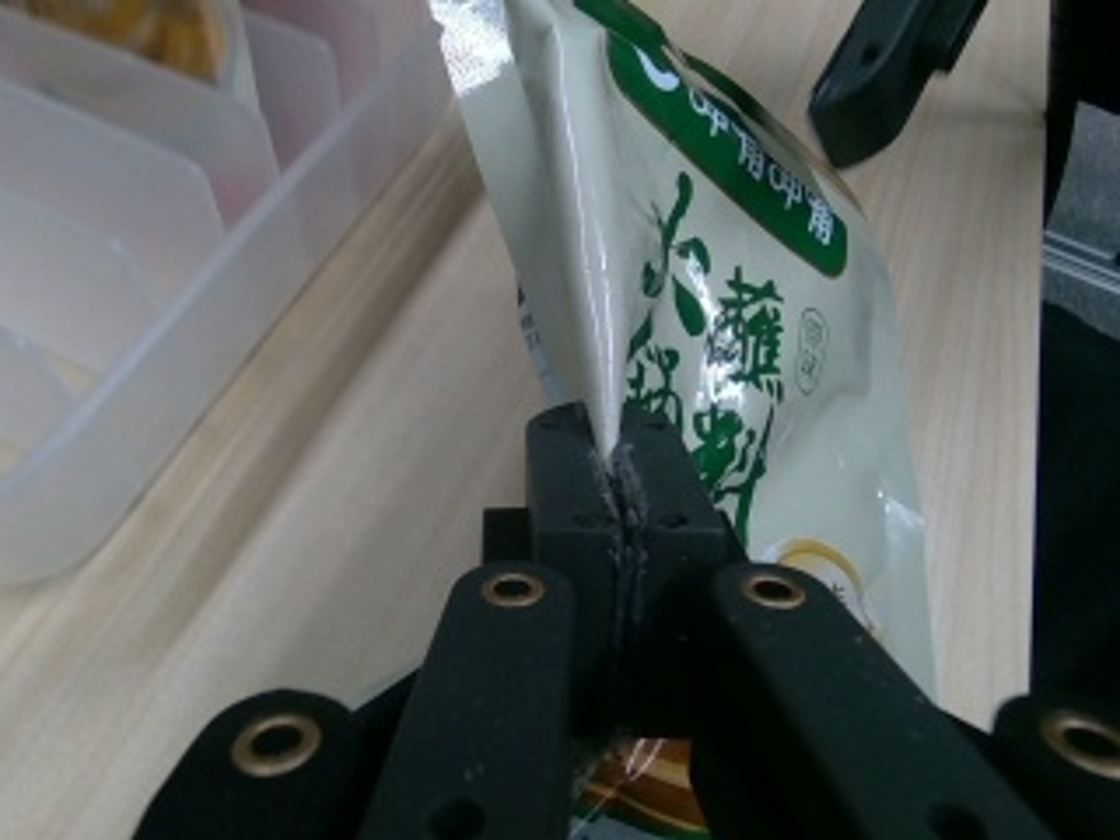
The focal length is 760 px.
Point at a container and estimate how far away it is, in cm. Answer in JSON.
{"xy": [57, 246], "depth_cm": 17.0}
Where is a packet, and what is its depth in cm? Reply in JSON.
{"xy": [705, 302], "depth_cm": 11.5}
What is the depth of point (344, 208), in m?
0.225
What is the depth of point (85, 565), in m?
0.178
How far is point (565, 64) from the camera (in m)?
0.092
